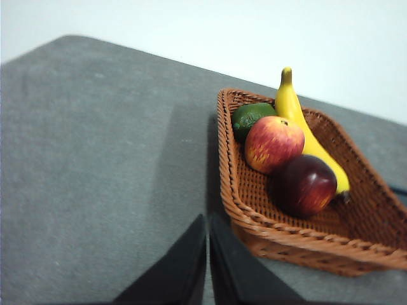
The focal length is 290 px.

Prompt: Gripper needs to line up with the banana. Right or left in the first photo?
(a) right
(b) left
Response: a

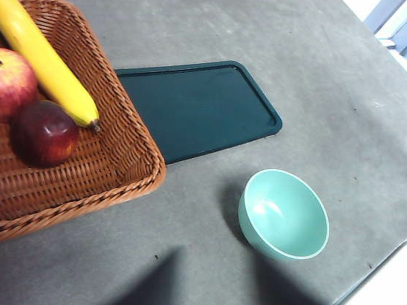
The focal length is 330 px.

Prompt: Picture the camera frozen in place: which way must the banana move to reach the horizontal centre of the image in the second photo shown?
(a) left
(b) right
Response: b

